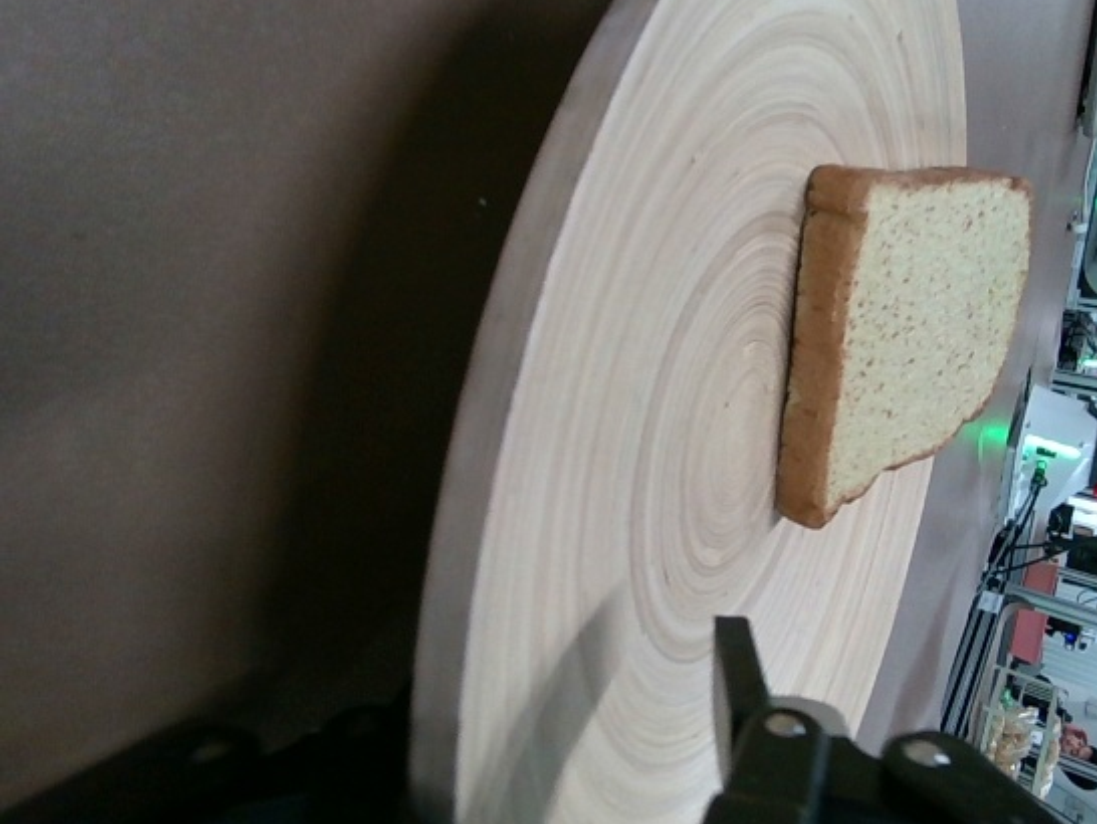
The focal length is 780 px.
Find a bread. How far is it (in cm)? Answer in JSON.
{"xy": [913, 258], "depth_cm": 24.6}
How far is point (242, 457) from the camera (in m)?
0.11
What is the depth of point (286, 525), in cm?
11.6
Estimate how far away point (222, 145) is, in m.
0.10
